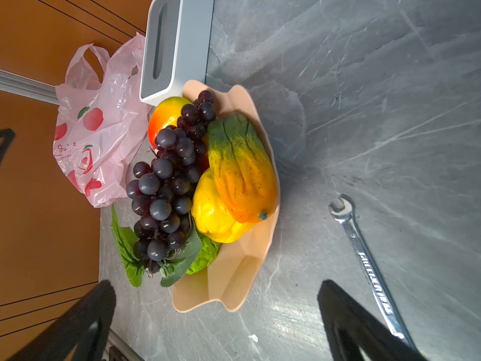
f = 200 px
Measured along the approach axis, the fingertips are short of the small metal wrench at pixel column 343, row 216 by 85 millimeters.
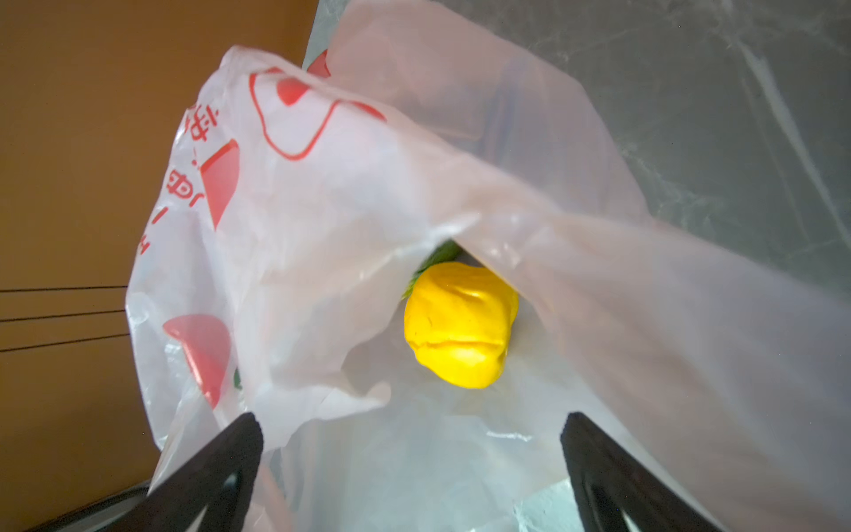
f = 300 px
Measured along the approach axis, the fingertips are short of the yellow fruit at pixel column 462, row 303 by 80 millimeters.
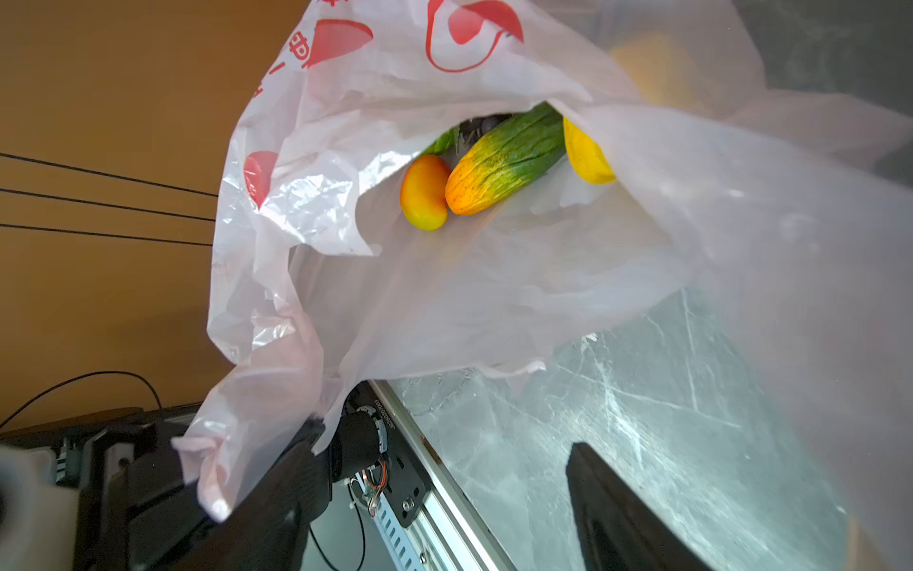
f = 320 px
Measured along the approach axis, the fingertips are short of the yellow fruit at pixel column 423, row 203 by 223 millimeters.
